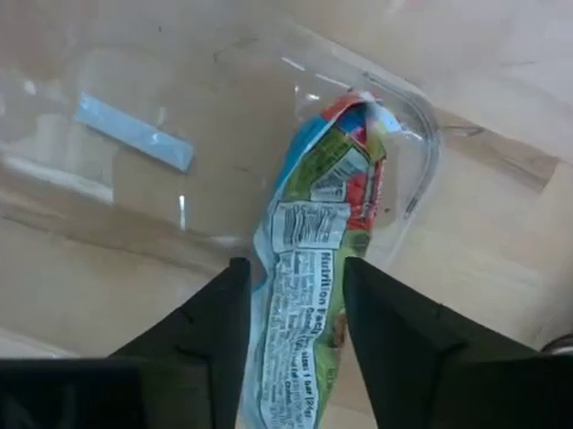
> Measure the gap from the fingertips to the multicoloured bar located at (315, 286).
About 1.7 cm straight-line.
